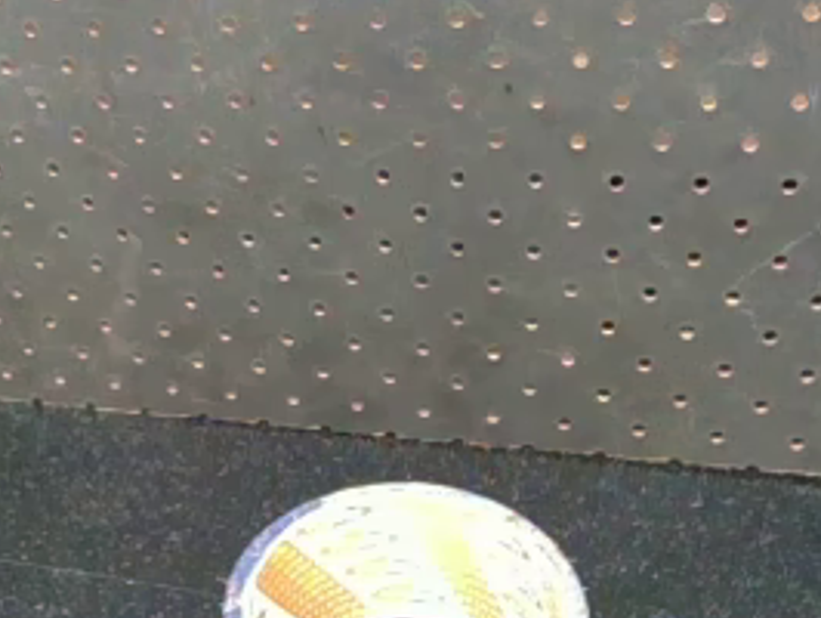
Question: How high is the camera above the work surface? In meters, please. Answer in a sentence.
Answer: The camera is at 0.24m.

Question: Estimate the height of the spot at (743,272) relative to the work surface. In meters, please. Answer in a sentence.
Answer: It's 0.07m up.

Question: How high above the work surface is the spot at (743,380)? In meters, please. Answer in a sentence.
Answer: Its height is 0.03m.

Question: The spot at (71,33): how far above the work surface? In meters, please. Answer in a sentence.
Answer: It's 0.15m up.

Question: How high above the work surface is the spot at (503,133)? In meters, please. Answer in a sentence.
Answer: Its height is 0.12m.

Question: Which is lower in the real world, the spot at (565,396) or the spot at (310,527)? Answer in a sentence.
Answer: It's the spot at (565,396).

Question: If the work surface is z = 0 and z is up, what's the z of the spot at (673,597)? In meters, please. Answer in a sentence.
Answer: Its height is 0.00m.

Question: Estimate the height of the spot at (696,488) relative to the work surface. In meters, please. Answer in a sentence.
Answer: It's 0.00m up.

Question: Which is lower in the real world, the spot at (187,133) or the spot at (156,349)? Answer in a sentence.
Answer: It's the spot at (156,349).

